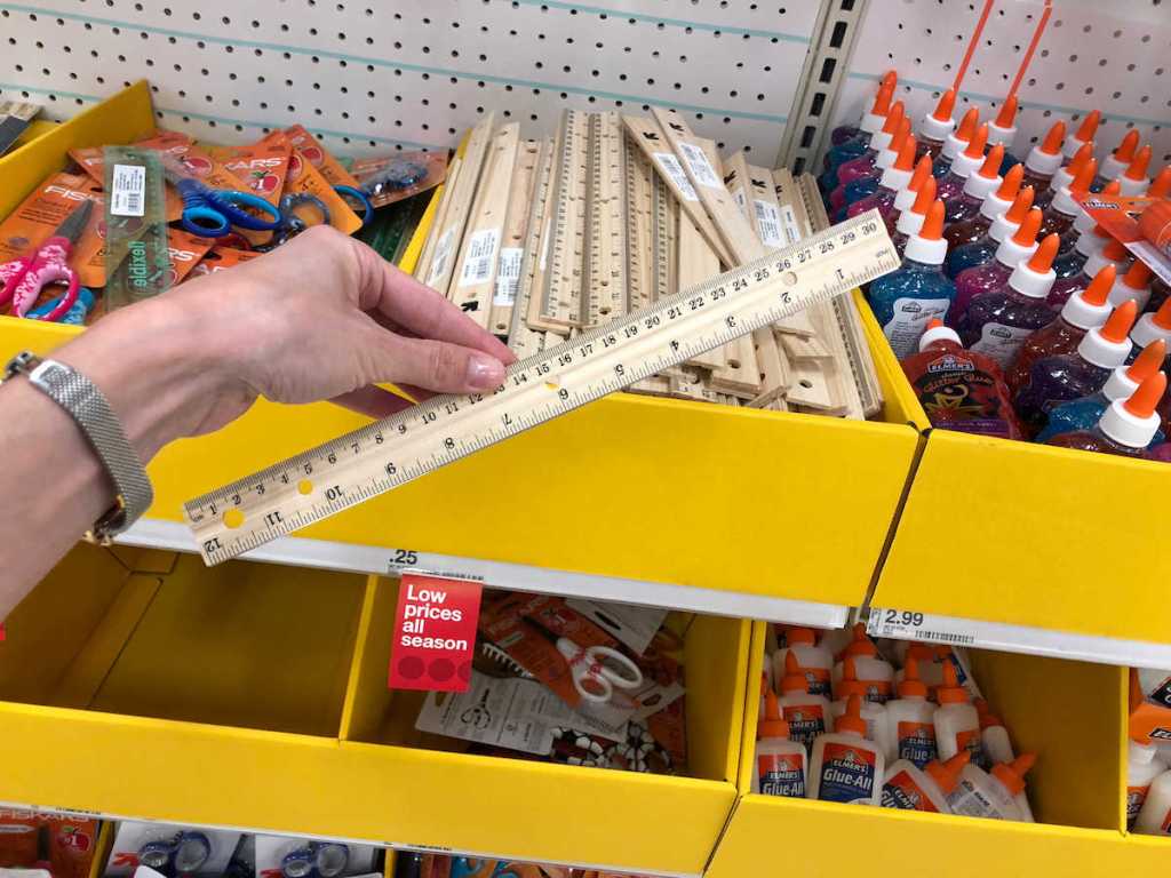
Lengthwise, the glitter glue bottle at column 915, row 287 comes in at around 142 mm.
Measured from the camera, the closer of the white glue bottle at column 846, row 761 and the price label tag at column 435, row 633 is the price label tag.
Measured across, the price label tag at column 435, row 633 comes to 66 mm.
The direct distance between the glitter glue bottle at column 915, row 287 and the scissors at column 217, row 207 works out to 664 mm.
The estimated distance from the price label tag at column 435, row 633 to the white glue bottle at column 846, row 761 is 465 mm.
